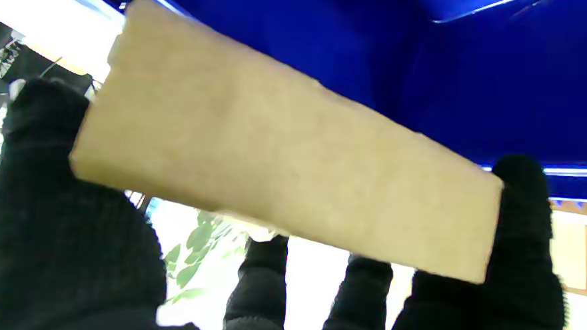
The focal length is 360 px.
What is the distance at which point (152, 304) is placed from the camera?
6.3 centimetres

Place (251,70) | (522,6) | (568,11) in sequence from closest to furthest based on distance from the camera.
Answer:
(251,70), (568,11), (522,6)

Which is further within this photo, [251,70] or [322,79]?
[322,79]

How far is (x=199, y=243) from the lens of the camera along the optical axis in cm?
86.9

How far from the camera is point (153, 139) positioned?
0.067m

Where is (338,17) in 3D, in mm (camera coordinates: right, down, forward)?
(30, -96, 235)

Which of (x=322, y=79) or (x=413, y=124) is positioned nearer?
(x=322, y=79)

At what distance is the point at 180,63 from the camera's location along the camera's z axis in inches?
2.68

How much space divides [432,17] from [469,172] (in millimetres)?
234

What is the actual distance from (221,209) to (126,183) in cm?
1.7

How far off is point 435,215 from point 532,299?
35mm

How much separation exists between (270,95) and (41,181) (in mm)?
43

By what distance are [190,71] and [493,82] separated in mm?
217

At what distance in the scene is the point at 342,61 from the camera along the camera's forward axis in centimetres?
23.8

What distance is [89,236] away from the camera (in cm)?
6.4

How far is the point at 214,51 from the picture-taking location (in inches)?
2.74

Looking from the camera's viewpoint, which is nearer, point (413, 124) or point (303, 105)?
point (303, 105)

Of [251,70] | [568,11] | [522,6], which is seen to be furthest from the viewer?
[522,6]

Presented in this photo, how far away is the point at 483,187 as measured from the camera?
0.092 metres

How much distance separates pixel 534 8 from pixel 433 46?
7.2 cm

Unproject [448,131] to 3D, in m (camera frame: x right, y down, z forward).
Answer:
(0.102, -0.022, 0.232)

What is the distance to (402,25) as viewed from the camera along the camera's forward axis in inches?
10.63

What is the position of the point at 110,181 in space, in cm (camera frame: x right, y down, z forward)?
(-3.2, 0.3, 6.7)
